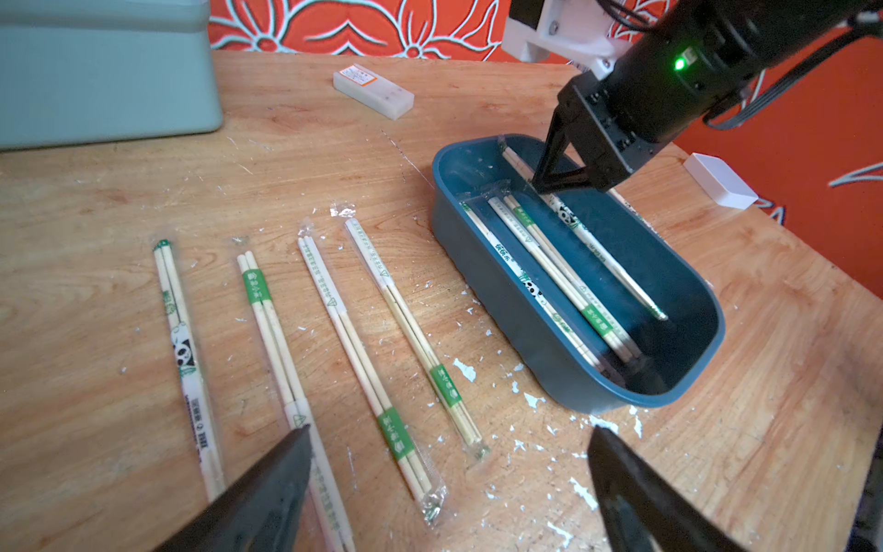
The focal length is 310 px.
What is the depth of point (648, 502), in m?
0.065
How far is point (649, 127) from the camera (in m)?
0.192
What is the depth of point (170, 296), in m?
0.202
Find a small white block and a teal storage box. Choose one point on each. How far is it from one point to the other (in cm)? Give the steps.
Small white block: at (360, 83), depth: about 39.7 cm
Teal storage box: at (108, 73), depth: about 23.0 cm
Difference in the image plane: about 16.6 cm
Depth difference = 39.7 - 23.0 = 16.7 cm
Total distance = sqrt(difference in the image plane^2 + depth difference^2) = sqrt(16.6^2 + 16.7^2) = 23.5 cm
